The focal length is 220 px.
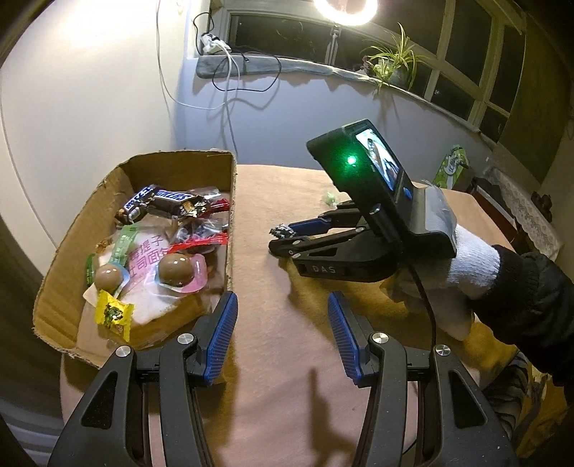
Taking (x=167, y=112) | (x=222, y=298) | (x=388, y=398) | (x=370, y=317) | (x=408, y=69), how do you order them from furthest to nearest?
(x=408, y=69) → (x=167, y=112) → (x=370, y=317) → (x=222, y=298) → (x=388, y=398)

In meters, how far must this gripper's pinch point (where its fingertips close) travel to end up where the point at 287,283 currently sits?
0.09

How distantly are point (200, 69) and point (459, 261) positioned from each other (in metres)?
0.73

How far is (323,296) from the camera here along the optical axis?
209 millimetres

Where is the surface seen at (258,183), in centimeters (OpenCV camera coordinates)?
(-3.8, -8.5, 32.7)

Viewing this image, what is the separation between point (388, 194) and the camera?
11.1 cm

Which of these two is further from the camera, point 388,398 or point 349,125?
point 349,125

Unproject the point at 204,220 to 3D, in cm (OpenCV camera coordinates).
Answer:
(-6.8, -1.7, 18.2)

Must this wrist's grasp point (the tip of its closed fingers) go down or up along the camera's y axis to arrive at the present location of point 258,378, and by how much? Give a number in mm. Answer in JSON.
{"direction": "down", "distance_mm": 73}

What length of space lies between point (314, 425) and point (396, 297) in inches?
5.12

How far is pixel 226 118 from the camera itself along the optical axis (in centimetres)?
63.0

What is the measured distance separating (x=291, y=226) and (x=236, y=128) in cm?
57.8

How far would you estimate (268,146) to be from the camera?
28.55 inches

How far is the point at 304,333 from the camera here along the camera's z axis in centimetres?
18.0

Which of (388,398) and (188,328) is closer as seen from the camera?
(388,398)

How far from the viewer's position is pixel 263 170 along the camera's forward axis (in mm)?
355

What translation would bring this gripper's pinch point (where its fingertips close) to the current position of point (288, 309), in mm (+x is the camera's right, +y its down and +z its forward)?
(5, 29, 65)

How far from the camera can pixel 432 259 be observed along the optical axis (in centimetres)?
11.8

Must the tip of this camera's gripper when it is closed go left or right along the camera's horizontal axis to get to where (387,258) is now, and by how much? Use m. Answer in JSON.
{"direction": "right", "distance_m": 0.065}

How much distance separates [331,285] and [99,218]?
0.900 ft

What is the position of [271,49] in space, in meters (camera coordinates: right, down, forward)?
(-0.049, -0.752, 0.632)

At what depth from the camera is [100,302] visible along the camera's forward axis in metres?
0.12

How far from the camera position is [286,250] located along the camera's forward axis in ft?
0.73

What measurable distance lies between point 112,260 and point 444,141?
1.16m

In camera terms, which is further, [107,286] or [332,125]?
[332,125]

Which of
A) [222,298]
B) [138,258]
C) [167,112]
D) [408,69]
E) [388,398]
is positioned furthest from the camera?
[408,69]

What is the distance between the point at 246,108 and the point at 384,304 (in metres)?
0.68
